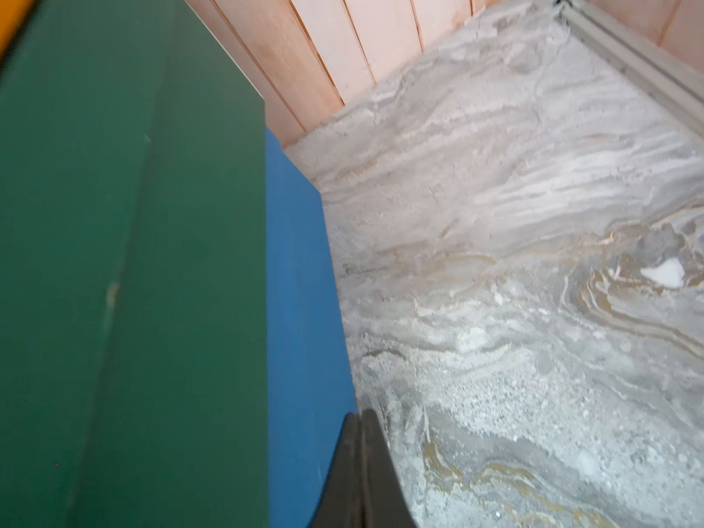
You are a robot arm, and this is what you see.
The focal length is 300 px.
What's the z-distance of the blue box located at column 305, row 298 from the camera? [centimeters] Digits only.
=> 23.0
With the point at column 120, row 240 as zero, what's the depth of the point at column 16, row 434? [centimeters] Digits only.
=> -3.4
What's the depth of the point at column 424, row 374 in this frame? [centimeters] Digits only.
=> 23.7
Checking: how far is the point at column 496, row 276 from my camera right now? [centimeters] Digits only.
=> 23.6
